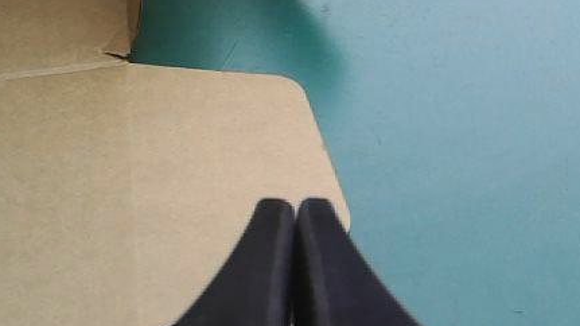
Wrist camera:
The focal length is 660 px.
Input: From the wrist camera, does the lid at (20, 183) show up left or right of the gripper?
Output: left
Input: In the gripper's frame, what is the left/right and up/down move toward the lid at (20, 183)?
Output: left: 13 cm, down: 9 cm
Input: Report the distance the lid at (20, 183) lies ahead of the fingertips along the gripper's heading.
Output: 18 cm
